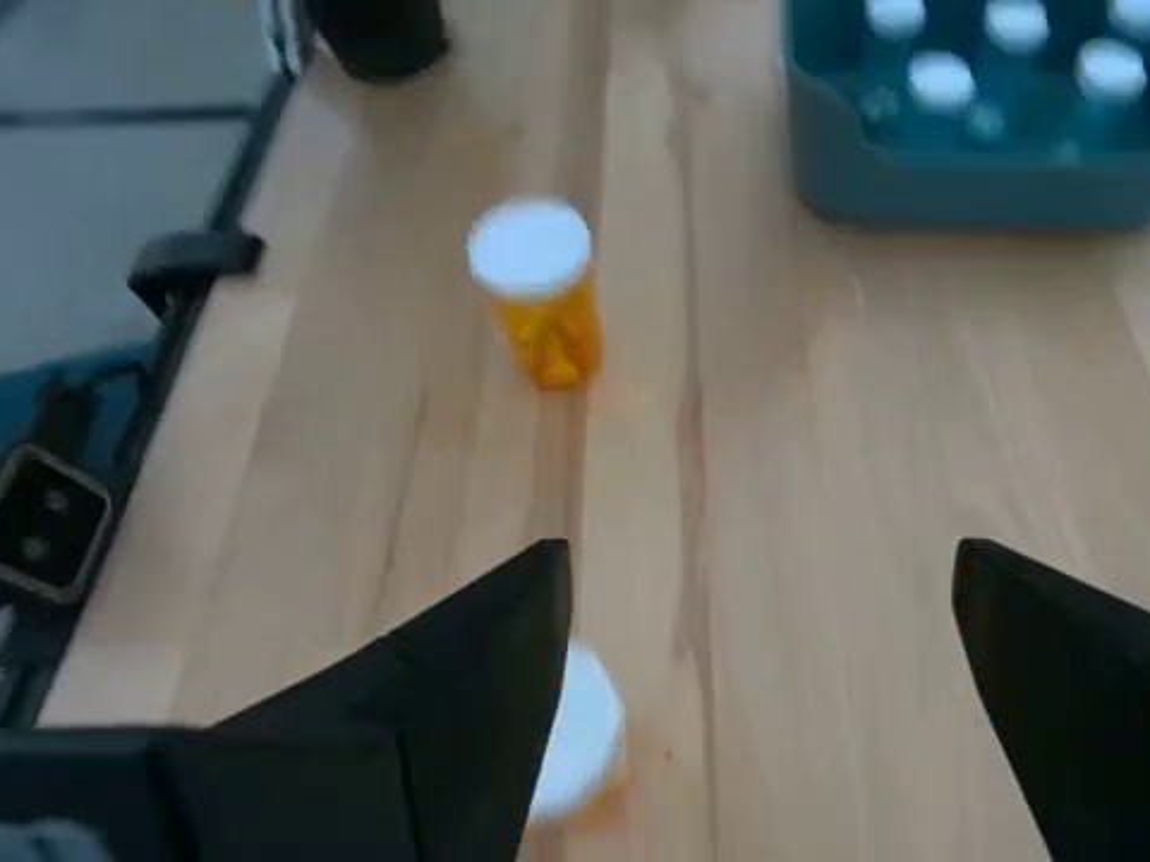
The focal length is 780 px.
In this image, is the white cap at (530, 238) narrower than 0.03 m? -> No.
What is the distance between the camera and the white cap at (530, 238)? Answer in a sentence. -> The camera is separated from the white cap at (530, 238) by 0.285 m.
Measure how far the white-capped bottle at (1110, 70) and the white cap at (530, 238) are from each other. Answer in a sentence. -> The white-capped bottle at (1110, 70) and the white cap at (530, 238) sit about 0.258 m from each other.
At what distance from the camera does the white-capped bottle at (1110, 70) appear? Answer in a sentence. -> The distance between the lens and the white-capped bottle at (1110, 70) is 0.329 m.
